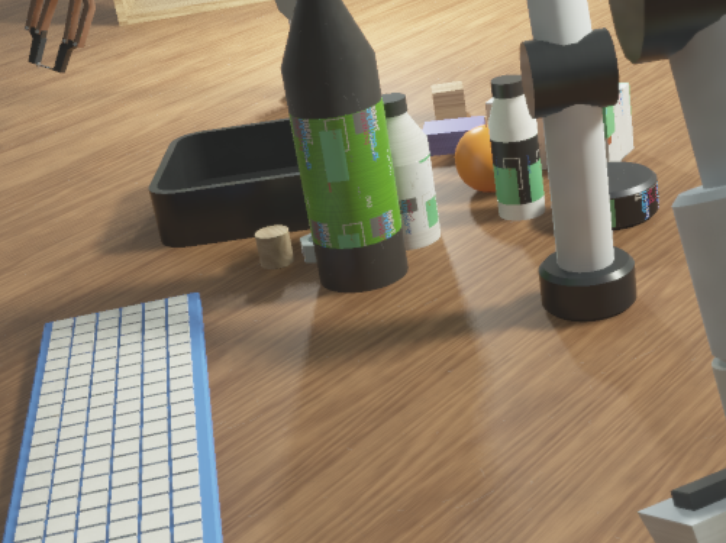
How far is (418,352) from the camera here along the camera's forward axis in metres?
0.915

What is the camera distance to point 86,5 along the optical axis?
161.9cm

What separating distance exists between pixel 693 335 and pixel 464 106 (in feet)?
1.980

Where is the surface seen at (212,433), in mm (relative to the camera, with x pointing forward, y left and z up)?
(841, 101, -109)

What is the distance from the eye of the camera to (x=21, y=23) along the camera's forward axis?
8.068 ft

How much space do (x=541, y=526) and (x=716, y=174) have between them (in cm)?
33.8

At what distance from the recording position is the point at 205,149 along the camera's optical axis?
1.348m

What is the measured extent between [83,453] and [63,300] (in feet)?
1.033

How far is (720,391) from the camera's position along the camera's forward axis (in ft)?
1.386

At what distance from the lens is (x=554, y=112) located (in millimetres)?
868

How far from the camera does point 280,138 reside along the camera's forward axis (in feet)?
4.405

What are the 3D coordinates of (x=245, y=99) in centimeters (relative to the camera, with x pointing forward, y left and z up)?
(166.1, 15.5, 22.8)

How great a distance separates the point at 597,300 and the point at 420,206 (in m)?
0.229

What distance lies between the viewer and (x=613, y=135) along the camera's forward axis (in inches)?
46.99

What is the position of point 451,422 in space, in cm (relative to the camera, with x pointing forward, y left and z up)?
(81.7, -5.8, -9.9)

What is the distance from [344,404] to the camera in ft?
2.825
